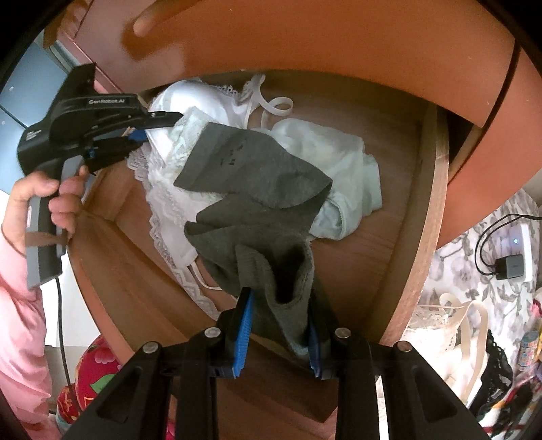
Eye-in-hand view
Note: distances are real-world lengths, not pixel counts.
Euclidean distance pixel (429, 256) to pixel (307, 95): 23.1 cm.
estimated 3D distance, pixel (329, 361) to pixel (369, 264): 10.1 cm.
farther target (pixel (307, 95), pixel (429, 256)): Pixel (307, 95).
